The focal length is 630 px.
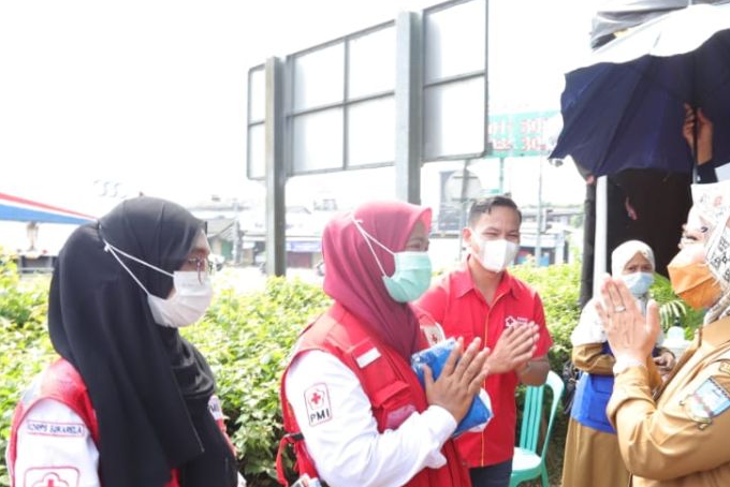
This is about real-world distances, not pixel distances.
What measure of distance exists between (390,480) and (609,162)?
2.69 meters

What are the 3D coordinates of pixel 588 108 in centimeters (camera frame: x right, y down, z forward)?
(124, -74, 345)

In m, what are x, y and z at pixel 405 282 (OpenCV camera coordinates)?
(0.12, 0.12, 1.86)

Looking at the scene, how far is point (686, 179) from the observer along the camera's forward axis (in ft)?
16.1

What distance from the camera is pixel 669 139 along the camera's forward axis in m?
3.56

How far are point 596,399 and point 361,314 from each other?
1.98 m

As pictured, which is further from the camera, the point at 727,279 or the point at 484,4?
the point at 484,4

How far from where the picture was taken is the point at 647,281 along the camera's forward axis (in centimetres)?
305

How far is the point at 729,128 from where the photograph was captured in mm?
3518

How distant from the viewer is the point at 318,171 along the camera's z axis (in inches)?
317

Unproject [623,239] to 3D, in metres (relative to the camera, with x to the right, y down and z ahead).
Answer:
(2.07, -0.03, 4.91)

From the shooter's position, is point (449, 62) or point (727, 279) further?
point (449, 62)

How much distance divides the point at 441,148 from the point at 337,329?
426 cm

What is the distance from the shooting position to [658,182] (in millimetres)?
4902

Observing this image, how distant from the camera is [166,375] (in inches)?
57.9

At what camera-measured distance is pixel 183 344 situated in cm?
169

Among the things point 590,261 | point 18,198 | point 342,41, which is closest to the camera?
point 590,261

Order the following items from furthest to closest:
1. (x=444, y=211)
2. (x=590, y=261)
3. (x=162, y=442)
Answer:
(x=444, y=211) > (x=590, y=261) > (x=162, y=442)

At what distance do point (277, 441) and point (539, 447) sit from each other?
102 inches

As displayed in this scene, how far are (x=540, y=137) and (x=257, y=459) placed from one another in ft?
81.9

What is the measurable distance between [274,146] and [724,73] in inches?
235

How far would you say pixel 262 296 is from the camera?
5.68m

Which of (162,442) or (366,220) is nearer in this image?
(162,442)
